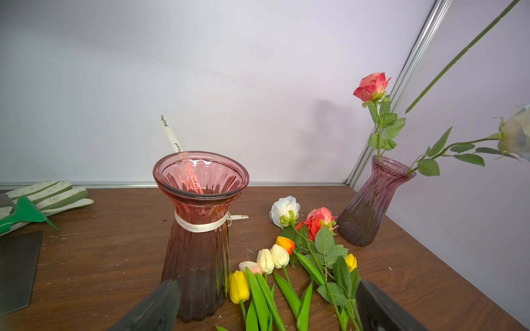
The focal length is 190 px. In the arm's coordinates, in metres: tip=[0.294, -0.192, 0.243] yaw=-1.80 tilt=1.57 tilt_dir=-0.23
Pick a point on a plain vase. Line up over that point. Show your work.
Plain vase: at (201, 179)
Going straight down, the gripper lands: below the picture
Offset right in the picture ≈ -0.072 m
Offset up in the picture ≈ 0.144 m
Picture right, in the arm's axes = (cos(yaw), sin(yaw)) = (cos(-1.80), sin(-1.80)) = (-0.227, -0.974)
Picture up, in the arm's axes = (-sin(yaw), cos(yaw)) = (0.974, -0.227)
Move = offset right * picture right + offset up * picture up = -0.072 * (-0.227, -0.974) + 0.144 * (0.974, -0.227) = (0.157, 0.037) m
Target = tip + move = (0.294, -0.192) + (0.157, 0.037) = (0.451, -0.155) m
Distance to move = sqrt(0.157^2 + 0.037^2) = 0.161 m
Lined up already (within 0.02 m)? 0.161 >= 0.02, so no
